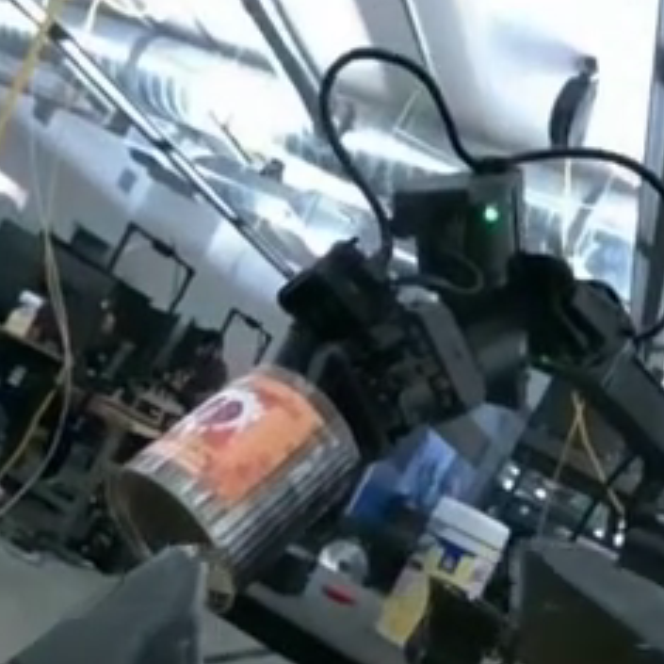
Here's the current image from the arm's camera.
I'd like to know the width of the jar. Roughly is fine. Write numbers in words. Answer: Seven centimetres.
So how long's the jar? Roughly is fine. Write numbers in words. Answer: Ten centimetres.
